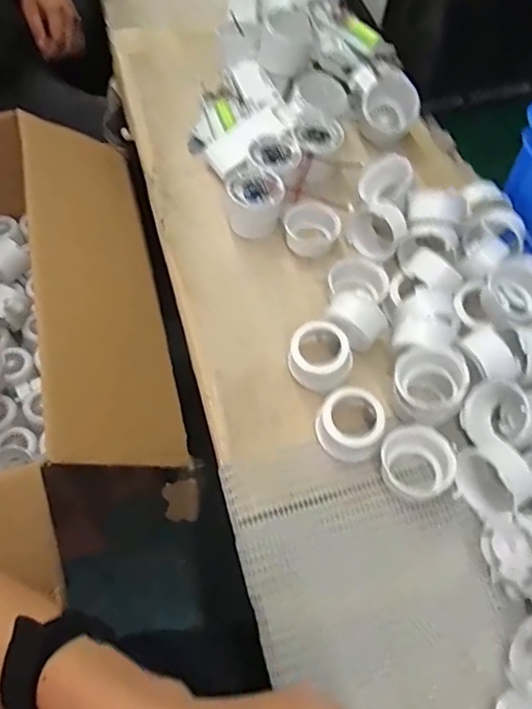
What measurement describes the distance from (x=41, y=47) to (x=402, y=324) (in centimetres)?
80.7

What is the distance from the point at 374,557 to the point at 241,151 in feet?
1.346

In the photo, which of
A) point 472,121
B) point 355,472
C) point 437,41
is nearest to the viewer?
point 355,472

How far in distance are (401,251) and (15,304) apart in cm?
53.3

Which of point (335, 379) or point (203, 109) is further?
point (203, 109)

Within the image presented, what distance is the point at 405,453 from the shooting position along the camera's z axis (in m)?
0.436

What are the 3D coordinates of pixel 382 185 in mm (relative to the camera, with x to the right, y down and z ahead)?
(118, -171, 558)

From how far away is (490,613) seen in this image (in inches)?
14.86

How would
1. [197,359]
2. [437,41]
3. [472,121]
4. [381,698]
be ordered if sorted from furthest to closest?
[472,121]
[437,41]
[197,359]
[381,698]

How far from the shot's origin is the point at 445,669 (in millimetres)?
363

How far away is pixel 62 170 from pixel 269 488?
0.522 meters

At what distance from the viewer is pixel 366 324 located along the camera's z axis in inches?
18.31

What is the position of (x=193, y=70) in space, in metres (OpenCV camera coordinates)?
(-0.087, -0.342, 0.663)

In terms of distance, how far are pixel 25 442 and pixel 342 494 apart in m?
0.490

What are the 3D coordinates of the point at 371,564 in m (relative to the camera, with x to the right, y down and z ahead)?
(0.075, 0.148, 0.390)

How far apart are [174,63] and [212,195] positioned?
21.4 centimetres

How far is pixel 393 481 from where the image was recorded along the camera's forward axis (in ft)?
1.315

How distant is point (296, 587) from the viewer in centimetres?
38.1

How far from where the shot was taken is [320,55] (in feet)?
2.018

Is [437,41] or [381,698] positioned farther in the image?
[437,41]

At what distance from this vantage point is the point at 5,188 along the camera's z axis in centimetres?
88.3

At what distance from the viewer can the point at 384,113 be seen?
2.061 ft

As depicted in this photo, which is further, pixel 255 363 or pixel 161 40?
pixel 161 40
